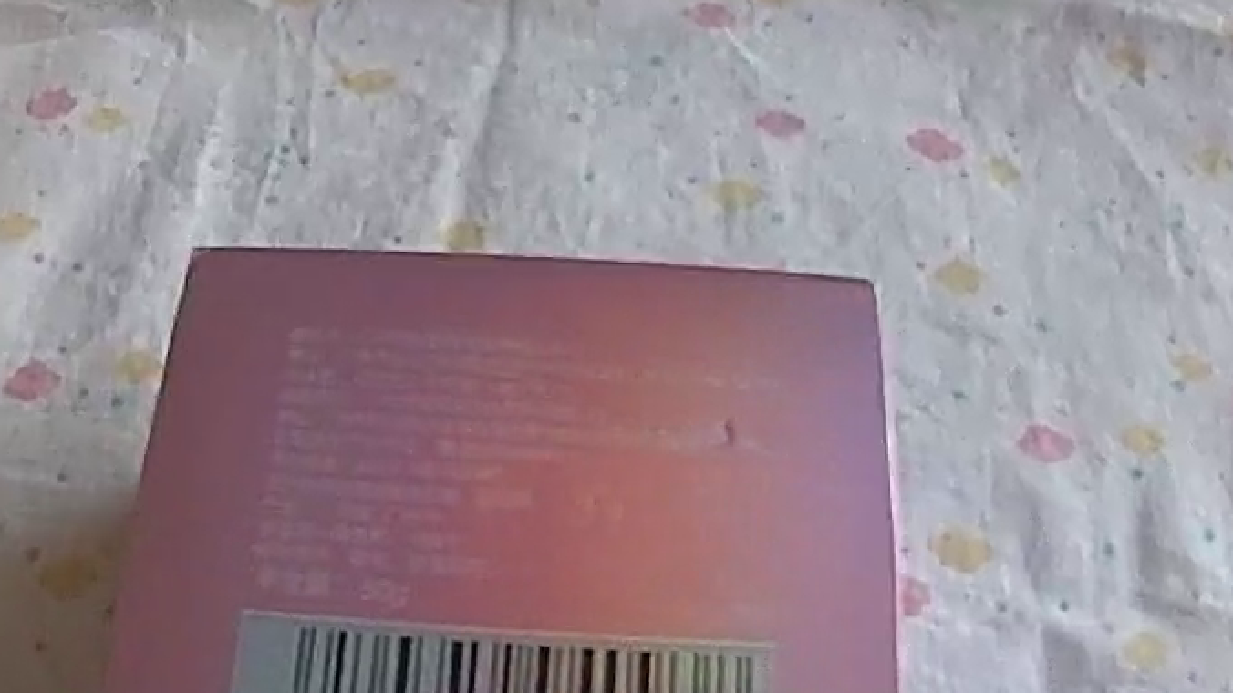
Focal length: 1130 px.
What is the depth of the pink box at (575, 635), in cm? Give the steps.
Actual size ≈ 7.4 cm
Edge pixels: (120, 611), (896, 652)
Size in pixels = √((896 - 120)² + (652 - 611)²) = 777 px
Distance from the camera = focal length · actual size / size in pixels = 1130 · 7.4 / 777 = 10.8 cm
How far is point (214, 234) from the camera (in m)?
0.185
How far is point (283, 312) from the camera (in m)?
0.116
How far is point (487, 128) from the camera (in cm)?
19.1
